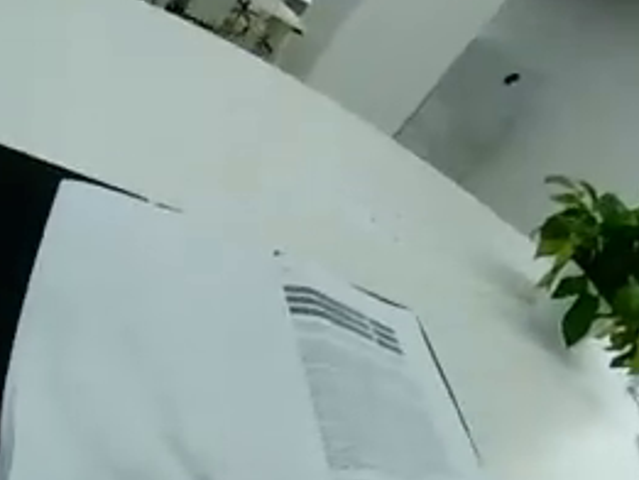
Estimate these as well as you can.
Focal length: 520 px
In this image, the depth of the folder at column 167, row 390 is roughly 26.4cm.
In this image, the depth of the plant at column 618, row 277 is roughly 80.7cm.
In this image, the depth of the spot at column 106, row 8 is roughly 76.6cm.
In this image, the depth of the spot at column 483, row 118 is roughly 355.8cm.
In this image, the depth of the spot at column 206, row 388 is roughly 28.3cm.
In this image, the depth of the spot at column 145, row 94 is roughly 57.2cm.
